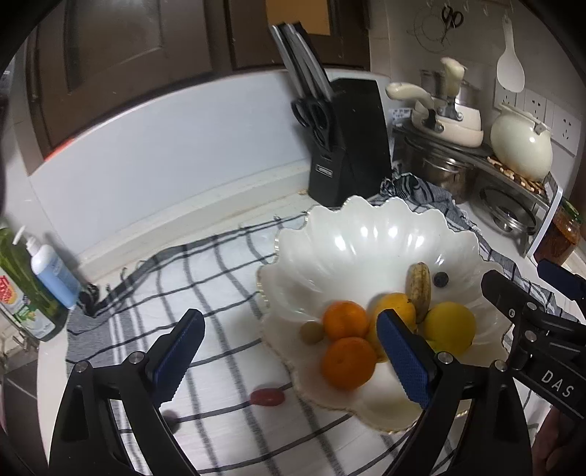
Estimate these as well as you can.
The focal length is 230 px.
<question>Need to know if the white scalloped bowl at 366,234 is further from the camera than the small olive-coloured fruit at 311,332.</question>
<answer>yes</answer>
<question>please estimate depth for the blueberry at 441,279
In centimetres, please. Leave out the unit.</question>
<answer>24.4</answer>
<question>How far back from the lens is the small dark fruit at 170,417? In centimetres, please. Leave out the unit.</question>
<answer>16.6</answer>
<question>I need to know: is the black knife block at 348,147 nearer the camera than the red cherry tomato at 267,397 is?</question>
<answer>no</answer>
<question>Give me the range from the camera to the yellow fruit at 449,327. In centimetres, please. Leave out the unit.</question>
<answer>16.5</answer>
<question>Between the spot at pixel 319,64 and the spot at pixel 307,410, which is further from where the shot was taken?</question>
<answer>spot at pixel 319,64</answer>
